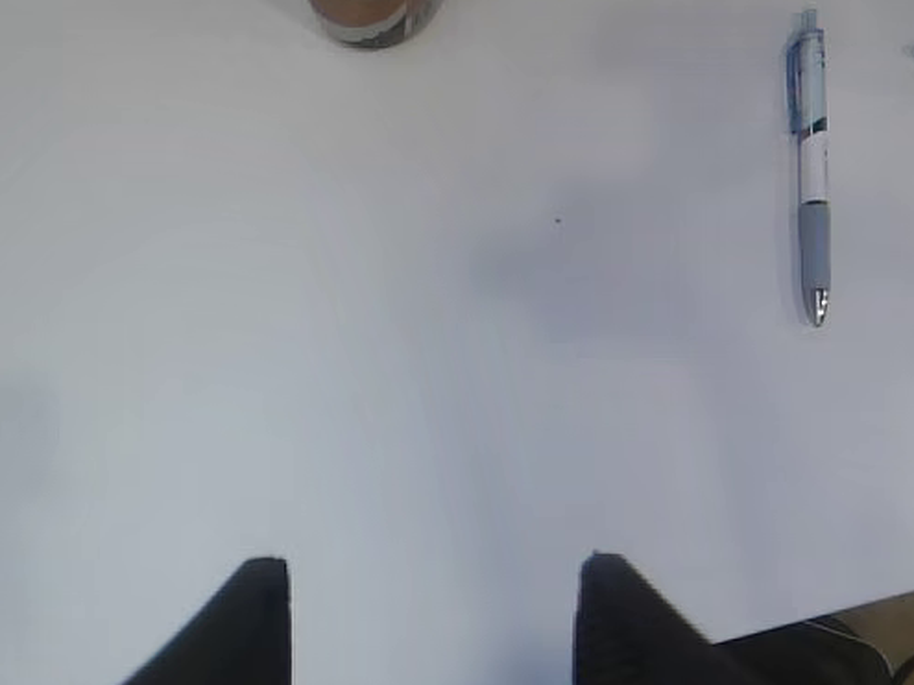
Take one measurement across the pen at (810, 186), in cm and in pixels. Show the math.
Real size ≈ 14.9 cm
Opposite edges: (804, 13), (815, 323)
Size in the image = sqrt((815 - 804)^2 + (323 - 13)^2) = 310 px
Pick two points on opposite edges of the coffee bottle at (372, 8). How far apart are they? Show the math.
Real size ≈ 4.9 cm
Opposite edges: (314, 8), (429, 8)
Size in the image = 429 - 314 = 115 px
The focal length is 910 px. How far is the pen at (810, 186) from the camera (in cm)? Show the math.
Depth = focal length * real size / size in the image = 910 * 14.9 / 310 = 43.7 cm
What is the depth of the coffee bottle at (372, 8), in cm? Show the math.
Depth = focal length * real size / size in the image = 910 * 4.9 / 115 = 38.8 cm
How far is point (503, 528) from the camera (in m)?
0.382
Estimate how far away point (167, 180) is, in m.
0.396
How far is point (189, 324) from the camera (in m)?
0.387
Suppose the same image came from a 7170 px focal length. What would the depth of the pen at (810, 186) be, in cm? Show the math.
Depth = focal length * real size / size in the image = 7170 * 14.9 / 310 = 344.6 cm
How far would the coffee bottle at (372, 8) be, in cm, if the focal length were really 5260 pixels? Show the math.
Depth = focal length * real size / size in the image = 5260 * 4.9 / 115 = 224.1 cm
